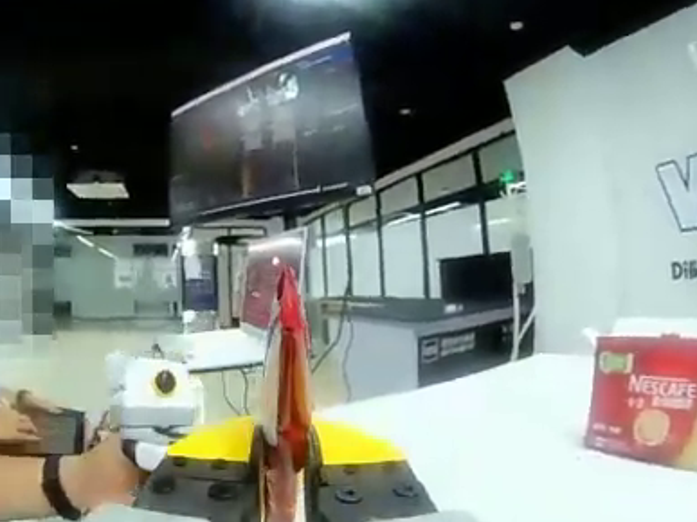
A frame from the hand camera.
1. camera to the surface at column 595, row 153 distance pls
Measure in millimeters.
Roughly 2166mm from the viewpoint.
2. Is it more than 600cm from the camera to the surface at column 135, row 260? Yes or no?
No.
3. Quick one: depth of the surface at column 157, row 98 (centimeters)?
About 268.1cm.
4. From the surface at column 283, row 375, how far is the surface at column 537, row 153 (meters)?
Straight line: 2.982m.
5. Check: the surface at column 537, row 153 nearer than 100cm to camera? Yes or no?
No.
